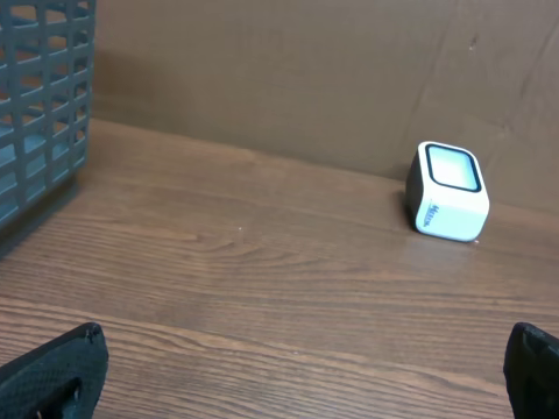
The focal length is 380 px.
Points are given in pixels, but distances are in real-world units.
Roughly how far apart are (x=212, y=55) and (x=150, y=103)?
0.414 feet

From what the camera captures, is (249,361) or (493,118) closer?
(249,361)

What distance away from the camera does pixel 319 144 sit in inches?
24.00

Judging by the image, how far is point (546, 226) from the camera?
1.892ft

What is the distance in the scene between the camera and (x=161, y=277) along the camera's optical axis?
342 millimetres

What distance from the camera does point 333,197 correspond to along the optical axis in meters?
0.532

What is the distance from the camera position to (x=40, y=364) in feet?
0.253

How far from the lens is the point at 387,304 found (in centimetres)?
36.1

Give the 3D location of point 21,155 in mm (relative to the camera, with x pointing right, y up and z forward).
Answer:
(-194, 41, 294)

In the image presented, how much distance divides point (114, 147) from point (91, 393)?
50.2 centimetres

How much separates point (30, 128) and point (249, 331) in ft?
0.753

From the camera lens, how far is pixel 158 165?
516 mm

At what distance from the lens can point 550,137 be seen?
0.567 meters

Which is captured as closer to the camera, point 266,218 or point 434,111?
point 266,218

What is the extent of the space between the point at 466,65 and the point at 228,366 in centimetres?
51.0

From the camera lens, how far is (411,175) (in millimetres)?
535

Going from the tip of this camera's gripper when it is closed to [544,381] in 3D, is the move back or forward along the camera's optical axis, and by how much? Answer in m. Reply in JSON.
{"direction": "back", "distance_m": 0.025}

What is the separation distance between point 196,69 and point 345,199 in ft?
0.962

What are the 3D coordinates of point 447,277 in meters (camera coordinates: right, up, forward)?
(0.190, -0.077, 0.415)

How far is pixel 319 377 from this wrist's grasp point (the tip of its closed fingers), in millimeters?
210

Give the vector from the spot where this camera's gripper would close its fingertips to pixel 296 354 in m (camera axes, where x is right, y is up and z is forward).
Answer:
(0.009, -0.080, 0.201)

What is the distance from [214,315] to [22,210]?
181 mm

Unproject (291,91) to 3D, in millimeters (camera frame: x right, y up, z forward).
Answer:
(19, 179, 572)

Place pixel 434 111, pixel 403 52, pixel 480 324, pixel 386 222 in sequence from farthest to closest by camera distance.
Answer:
pixel 434 111 → pixel 403 52 → pixel 386 222 → pixel 480 324

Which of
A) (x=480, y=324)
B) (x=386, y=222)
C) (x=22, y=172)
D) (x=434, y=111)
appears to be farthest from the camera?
(x=434, y=111)

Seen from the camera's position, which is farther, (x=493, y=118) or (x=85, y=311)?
(x=493, y=118)

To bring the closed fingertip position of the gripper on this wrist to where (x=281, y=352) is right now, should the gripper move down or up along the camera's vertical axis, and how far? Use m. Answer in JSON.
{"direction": "down", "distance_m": 0.078}
